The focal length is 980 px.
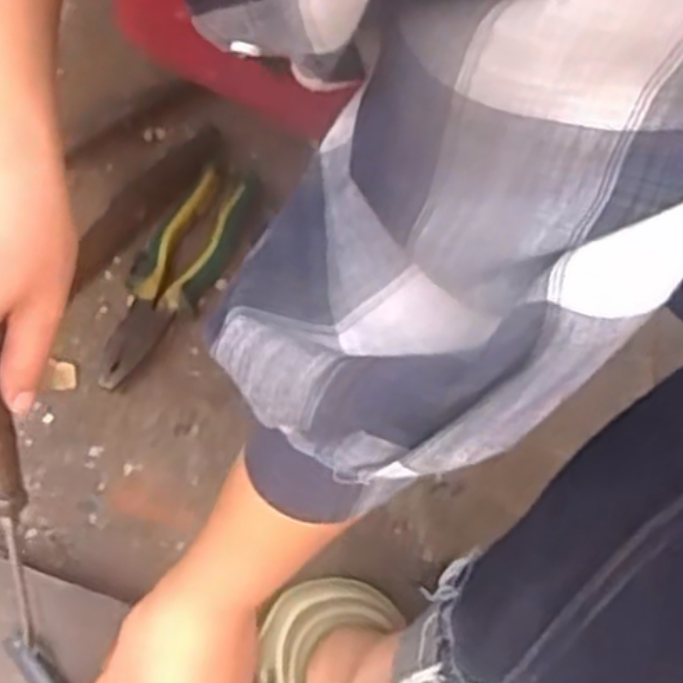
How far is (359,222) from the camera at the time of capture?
342 millimetres

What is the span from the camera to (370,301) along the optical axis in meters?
0.342

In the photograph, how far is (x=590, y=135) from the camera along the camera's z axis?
26.7cm

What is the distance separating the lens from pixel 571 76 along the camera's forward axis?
0.250 m

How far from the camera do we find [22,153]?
37.3cm

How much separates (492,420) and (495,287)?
42mm

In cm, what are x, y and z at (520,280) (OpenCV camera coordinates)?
(5.2, -1.9, 30.5)

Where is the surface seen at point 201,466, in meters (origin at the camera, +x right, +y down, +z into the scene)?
(-0.093, 0.080, 0.639)

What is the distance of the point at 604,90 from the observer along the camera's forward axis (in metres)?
0.253

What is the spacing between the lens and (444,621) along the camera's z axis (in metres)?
0.435

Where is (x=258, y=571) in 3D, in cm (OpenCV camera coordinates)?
(-3.7, 9.7, 42.7)

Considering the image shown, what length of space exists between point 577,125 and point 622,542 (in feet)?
0.479

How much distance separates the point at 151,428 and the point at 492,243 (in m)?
0.392

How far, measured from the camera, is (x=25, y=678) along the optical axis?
0.506 meters

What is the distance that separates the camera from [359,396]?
0.304 m
